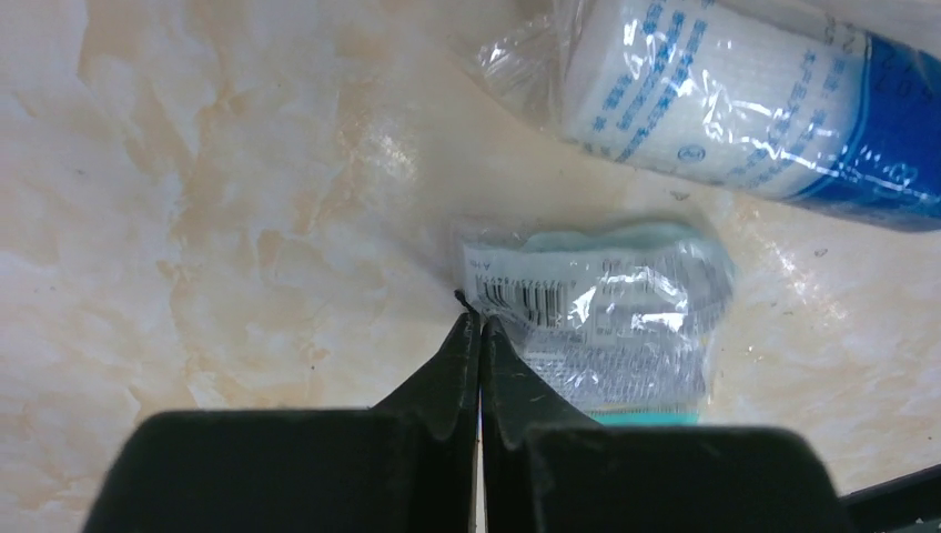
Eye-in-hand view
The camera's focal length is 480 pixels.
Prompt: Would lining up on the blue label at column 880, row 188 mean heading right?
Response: Yes.

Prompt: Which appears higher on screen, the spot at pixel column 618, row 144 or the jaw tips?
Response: The spot at pixel column 618, row 144 is higher in the image.

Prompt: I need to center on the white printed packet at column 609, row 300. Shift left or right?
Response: It's right for the white printed packet at column 609, row 300.

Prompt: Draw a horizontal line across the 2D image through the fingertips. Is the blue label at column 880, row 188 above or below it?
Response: In the 2D image, the blue label at column 880, row 188 is above the fingertips.

